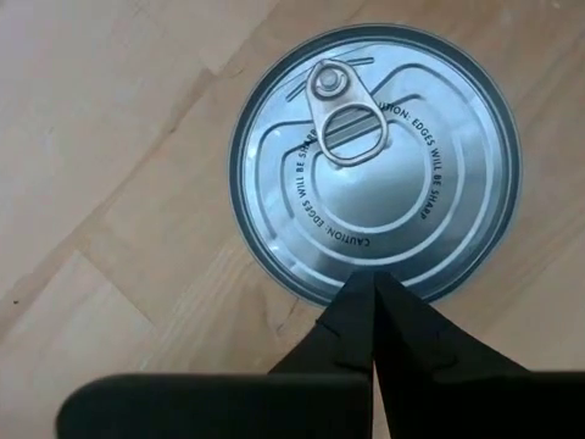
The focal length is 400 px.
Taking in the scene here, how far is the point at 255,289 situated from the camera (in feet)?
0.51

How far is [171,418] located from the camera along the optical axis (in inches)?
1.47

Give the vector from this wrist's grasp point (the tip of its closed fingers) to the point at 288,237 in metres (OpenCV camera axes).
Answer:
(-0.021, -0.015, 0.018)

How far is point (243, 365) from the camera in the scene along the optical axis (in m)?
0.15

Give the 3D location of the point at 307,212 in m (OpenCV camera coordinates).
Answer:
(0.005, -0.002, 0.124)

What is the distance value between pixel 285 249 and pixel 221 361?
61 millimetres

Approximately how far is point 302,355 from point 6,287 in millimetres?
169

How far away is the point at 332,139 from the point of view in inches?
4.76

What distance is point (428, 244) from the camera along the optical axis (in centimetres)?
11.6

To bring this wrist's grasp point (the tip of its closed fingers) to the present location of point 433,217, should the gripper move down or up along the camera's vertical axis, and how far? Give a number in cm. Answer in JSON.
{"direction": "up", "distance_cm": 2.1}

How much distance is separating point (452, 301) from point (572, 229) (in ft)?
0.16

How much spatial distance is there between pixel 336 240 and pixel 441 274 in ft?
0.11

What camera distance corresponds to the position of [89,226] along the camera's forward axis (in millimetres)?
169

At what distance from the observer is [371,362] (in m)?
0.06

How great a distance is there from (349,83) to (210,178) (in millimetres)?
67

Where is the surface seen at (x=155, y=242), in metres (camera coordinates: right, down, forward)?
(-0.054, 0.009, 0.163)

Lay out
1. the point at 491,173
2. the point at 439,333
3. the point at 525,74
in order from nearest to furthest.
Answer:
the point at 439,333, the point at 491,173, the point at 525,74

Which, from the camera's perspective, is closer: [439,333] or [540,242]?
[439,333]

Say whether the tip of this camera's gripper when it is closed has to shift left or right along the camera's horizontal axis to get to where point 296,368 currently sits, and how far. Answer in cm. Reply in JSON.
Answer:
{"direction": "left", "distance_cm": 2.0}

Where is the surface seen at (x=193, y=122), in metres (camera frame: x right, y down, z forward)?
(-0.038, -0.038, 0.159)

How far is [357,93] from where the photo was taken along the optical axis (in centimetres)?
11.8

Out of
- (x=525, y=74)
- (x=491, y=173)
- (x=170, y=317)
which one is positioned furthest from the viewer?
(x=170, y=317)

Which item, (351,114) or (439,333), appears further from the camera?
(351,114)

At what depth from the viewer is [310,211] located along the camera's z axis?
4.88 inches

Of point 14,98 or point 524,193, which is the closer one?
point 524,193

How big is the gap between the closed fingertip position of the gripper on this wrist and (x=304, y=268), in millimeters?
24

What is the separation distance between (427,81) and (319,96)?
3.2 centimetres
